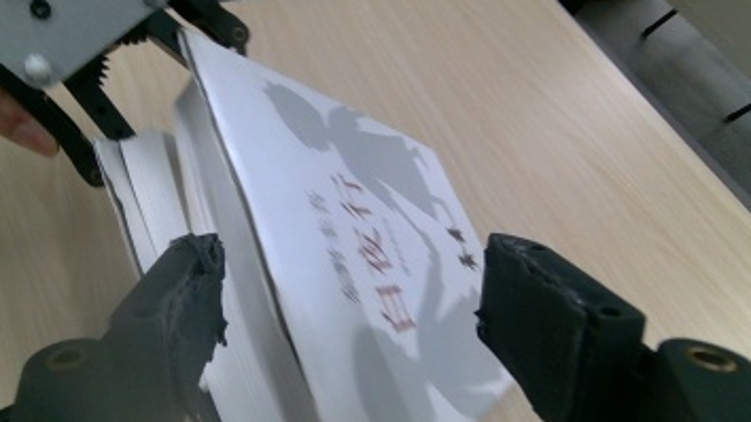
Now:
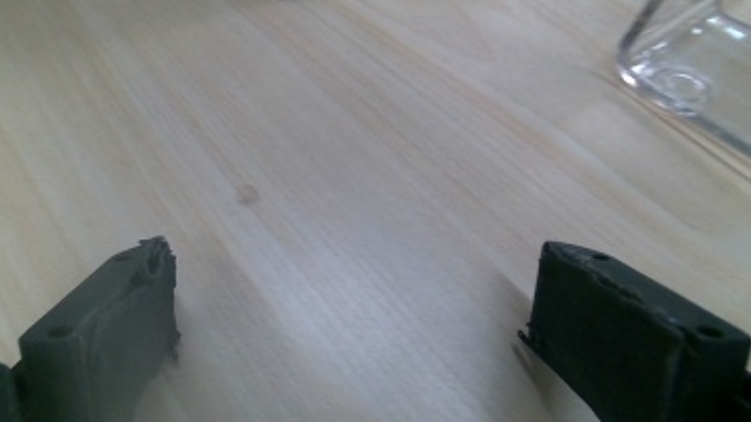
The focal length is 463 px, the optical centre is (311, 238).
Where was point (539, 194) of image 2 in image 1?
out of view
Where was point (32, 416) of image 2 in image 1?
on the gripper
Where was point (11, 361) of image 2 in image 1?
on the gripper
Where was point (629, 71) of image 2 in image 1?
out of view
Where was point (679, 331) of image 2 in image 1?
on the gripper
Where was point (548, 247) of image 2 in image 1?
on the gripper
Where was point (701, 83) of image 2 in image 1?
out of view
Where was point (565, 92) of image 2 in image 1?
out of view
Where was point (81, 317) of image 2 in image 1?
on the gripper
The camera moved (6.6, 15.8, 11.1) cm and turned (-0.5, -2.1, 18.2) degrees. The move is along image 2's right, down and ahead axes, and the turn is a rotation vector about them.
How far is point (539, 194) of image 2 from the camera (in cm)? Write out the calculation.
Match in image 1: out of view, so can't triangulate
Depth by eye ≈ 11.9 cm
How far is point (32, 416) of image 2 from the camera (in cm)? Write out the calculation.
Match in image 1: it moves with the camera, so can't triangulate
Depth by eye ≈ 5.9 cm
